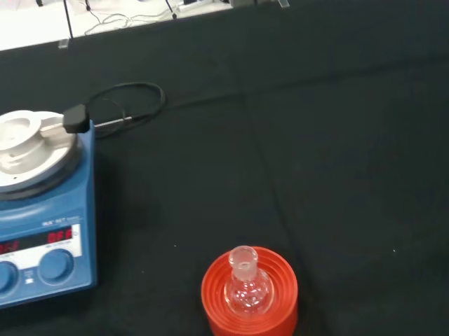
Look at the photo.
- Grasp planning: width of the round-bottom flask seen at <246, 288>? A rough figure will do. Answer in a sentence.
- For the round-bottom flask seen at <246, 288>, the width is 4 cm.
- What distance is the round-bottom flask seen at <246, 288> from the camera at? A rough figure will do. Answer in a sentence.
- The round-bottom flask seen at <246, 288> has a depth from the camera of 41 cm.
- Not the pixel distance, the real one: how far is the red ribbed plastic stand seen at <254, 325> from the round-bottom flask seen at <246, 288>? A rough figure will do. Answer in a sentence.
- Taking depth into account, the red ribbed plastic stand seen at <254, 325> and the round-bottom flask seen at <246, 288> are 3 cm apart.
